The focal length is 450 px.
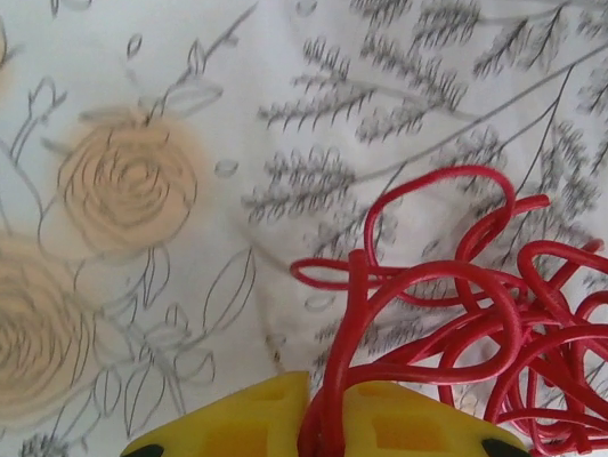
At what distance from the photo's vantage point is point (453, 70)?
0.330 feet

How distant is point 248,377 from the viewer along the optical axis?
0.338ft

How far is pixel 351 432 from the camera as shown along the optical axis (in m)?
0.07

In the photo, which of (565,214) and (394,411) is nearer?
(394,411)

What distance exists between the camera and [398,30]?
0.10 metres

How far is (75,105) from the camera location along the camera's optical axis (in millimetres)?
89

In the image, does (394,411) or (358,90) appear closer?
(394,411)

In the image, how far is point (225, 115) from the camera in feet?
0.31

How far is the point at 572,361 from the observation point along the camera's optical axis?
0.11 meters

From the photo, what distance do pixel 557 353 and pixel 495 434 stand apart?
2.09 inches

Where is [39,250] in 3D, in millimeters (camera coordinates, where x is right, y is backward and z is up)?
(-54, -91, -5)

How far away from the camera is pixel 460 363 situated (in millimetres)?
110

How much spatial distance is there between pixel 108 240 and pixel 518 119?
0.319ft

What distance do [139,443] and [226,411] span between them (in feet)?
0.05

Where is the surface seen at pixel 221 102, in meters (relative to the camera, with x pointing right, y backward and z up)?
(-0.017, -0.093, 0.026)

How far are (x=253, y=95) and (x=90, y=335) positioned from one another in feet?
0.20

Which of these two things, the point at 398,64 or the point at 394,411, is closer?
the point at 394,411
